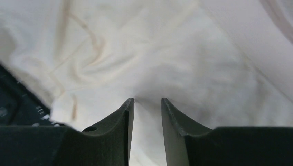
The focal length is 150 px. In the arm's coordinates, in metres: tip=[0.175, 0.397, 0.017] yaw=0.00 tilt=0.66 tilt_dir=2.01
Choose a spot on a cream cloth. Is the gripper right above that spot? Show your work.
Cream cloth: pixel (162, 58)
Spot straight below the gripper: (149, 98)
Error right in the picture: about 0.013 m
Error up in the picture: about 0.042 m
Picture right, in the arm's axes = (cos(yaw), sin(yaw)) = (cos(0.00), sin(0.00)) = (1.000, 0.000)
Picture up, in the arm's axes = (-sin(yaw), cos(yaw)) = (0.000, 1.000)
Move = error right * picture right + error up * picture up = 0.013 * (1.000, 0.000) + 0.042 * (0.000, 1.000) = (0.013, 0.042) m
Goal = tip + move = (0.175, 0.397) + (0.013, 0.042) = (0.188, 0.439) m
Distance to move = sqrt(0.013^2 + 0.042^2) = 0.044 m
Lined up (within 0.02 m)? 0.044 >= 0.02, so no
